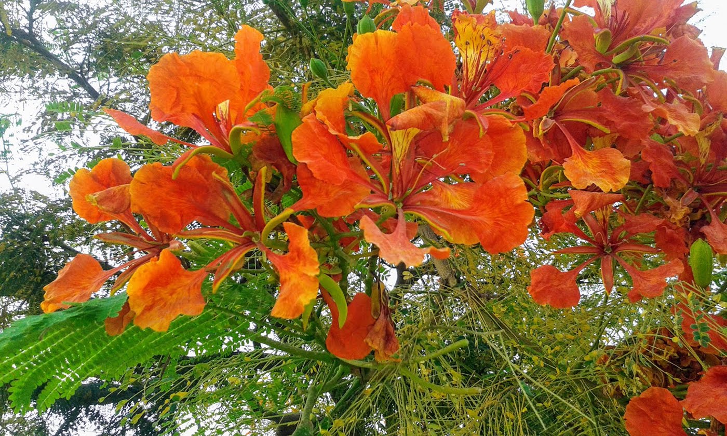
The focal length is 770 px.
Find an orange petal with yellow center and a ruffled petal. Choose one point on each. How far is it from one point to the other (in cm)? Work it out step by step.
Orange petal with yellow center: at (478, 212), depth ≈ 40.0 cm
Ruffled petal: at (295, 273), depth ≈ 36.2 cm
Difference in the image plane ≈ 9.6 cm
Depth difference = 40.0 - 36.2 = 3.8 cm
Total distance = sqrt(difference in the image plane^2 + depth difference^2) = sqrt(9.6^2 + 3.8^2) = 10.3 cm
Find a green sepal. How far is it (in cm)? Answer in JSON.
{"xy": [336, 297], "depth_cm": 38.2}
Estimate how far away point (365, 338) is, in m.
0.46
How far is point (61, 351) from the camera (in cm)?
42.5
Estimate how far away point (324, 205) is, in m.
0.39
